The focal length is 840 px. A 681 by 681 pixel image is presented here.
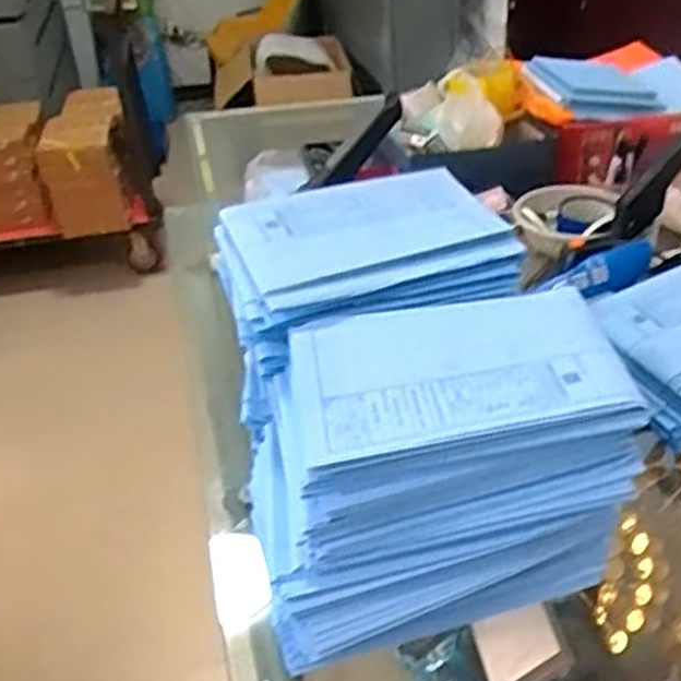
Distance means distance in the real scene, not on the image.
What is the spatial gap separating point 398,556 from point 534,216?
776 mm

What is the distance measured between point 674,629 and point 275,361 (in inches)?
42.53

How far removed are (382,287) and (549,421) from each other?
0.26m

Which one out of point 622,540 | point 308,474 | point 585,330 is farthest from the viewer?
point 622,540

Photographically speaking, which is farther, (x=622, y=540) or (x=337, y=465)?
(x=622, y=540)

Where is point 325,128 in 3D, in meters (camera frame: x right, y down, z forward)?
(-0.040, -0.683, 2.734)

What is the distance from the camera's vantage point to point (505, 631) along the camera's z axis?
1.56 m

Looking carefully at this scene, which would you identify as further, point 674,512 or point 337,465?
point 674,512

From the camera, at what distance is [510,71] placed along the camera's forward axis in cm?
149.8

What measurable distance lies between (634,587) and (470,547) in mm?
965

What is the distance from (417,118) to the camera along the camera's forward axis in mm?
1509

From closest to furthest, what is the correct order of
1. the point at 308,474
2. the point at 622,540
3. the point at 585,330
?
the point at 308,474 < the point at 585,330 < the point at 622,540

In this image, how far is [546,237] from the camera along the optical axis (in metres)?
1.33

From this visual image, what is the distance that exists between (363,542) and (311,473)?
0.266 ft

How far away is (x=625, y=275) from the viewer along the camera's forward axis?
3.985ft

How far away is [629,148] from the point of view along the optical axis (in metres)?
1.39

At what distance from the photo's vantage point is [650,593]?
1506 mm

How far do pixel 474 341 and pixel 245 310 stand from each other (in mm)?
246

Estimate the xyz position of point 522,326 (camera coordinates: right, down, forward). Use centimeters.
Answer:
(17.7, -1.3, 79.9)

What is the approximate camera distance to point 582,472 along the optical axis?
71.9 centimetres

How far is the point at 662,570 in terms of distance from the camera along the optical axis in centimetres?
159.7

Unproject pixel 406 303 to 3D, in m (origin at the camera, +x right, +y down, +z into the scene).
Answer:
(0.072, -0.039, 0.888)

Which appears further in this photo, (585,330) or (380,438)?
(585,330)
